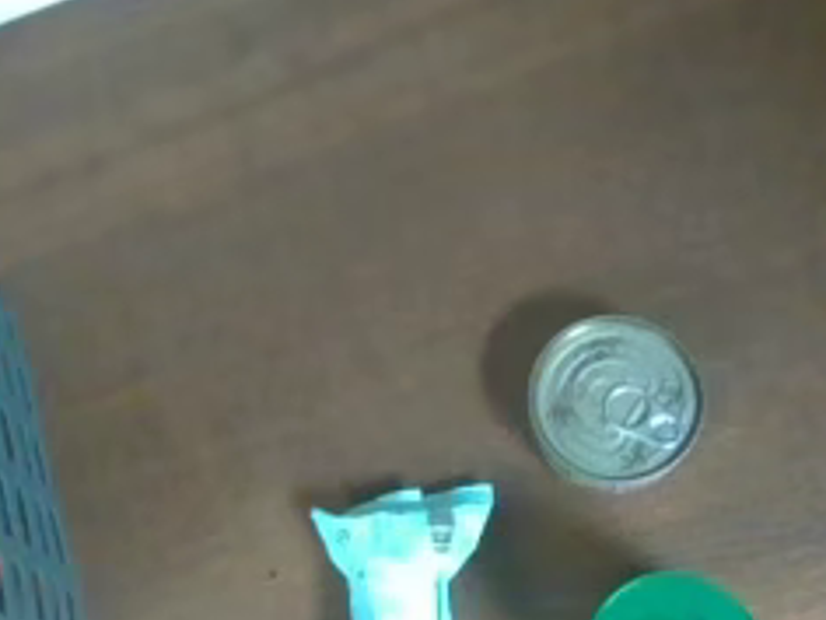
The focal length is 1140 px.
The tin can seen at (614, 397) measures 7.4 centimeters across.
